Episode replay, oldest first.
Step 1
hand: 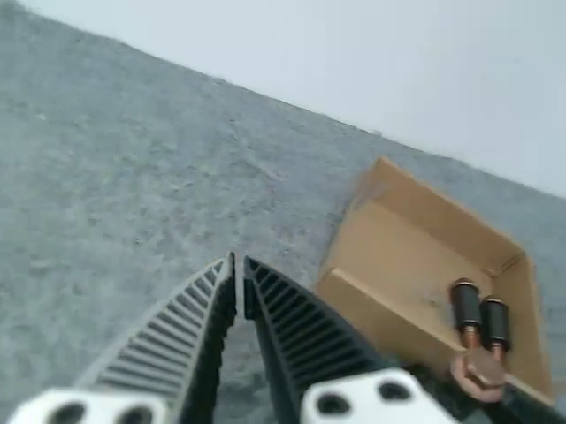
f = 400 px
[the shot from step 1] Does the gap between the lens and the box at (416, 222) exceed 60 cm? No.
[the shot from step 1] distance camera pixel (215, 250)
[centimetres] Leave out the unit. 27
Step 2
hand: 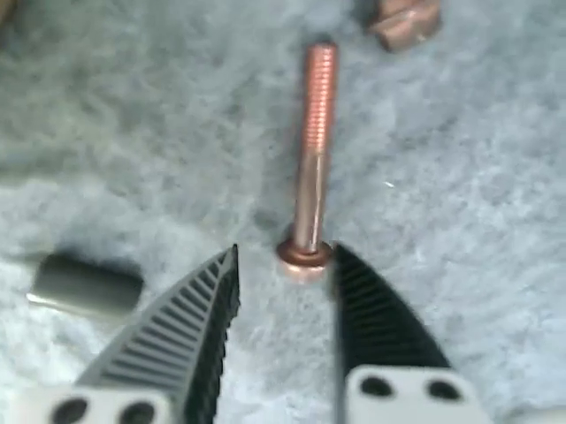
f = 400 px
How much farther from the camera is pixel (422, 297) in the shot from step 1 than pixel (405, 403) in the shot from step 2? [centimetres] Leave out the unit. 25
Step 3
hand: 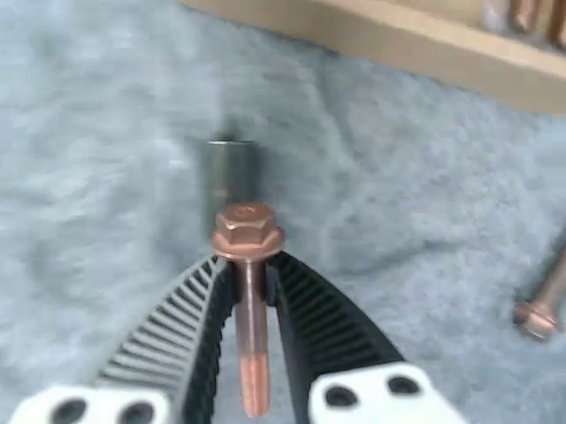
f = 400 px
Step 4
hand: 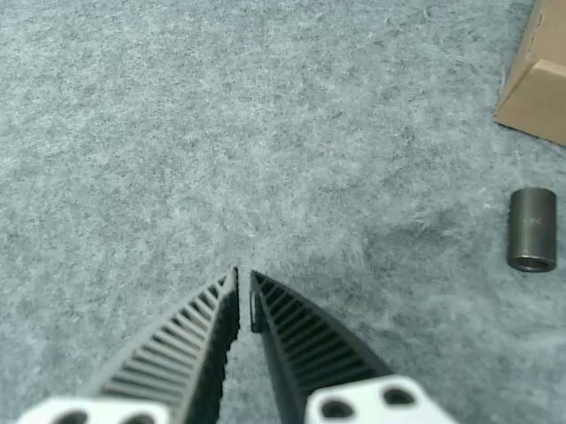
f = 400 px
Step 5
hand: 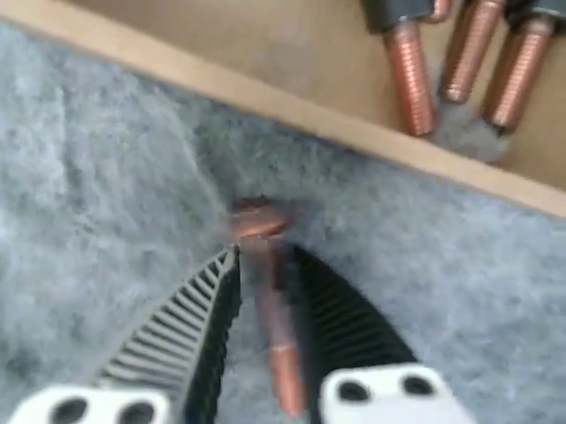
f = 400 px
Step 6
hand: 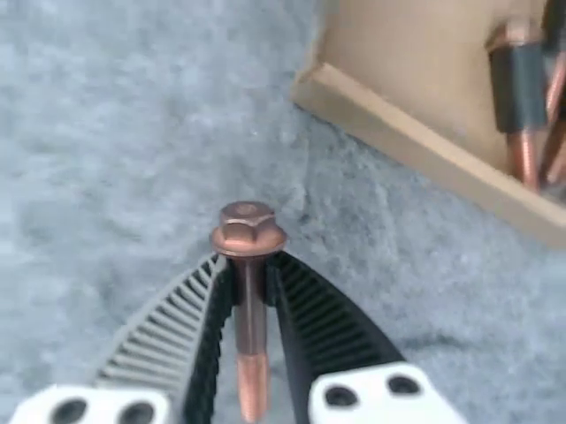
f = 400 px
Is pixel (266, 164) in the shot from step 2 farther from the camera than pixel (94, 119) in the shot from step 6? No.
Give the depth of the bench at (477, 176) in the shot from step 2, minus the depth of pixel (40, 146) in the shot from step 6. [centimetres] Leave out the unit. -2
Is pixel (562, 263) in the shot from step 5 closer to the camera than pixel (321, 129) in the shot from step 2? No.
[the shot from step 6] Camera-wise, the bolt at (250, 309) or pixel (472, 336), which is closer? bolt at (250, 309)
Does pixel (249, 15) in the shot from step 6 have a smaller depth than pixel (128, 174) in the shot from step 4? Yes.
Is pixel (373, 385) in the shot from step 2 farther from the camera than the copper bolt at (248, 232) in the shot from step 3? No.
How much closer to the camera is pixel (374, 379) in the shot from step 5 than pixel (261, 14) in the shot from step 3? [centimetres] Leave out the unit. 7
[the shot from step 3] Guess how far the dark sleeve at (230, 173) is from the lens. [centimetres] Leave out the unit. 14
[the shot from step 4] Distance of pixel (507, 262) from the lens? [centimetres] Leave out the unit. 17
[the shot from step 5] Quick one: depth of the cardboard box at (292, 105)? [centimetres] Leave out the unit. 9
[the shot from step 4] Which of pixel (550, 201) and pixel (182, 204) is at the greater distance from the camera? pixel (182, 204)
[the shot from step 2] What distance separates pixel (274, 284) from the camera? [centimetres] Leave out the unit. 15
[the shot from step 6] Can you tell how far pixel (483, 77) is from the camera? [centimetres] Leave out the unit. 18
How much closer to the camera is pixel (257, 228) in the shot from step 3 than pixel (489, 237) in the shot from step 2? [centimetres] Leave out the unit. 3
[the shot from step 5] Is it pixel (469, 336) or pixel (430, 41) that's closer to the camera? pixel (430, 41)
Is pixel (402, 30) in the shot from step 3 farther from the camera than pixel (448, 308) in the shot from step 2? No.
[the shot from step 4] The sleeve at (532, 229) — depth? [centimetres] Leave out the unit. 16
